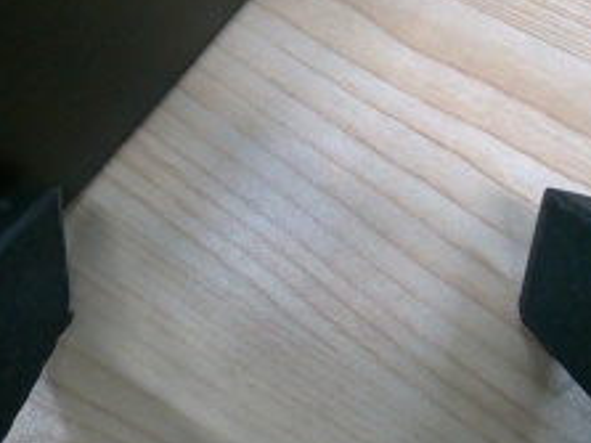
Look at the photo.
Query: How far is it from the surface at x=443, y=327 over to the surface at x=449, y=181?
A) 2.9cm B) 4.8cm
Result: A
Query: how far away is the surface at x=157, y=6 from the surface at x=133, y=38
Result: 0.7cm
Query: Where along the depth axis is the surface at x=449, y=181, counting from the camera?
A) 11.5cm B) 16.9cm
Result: A
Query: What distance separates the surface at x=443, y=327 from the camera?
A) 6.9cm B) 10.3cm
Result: B
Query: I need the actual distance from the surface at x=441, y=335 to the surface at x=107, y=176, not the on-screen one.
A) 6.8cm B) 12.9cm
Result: A
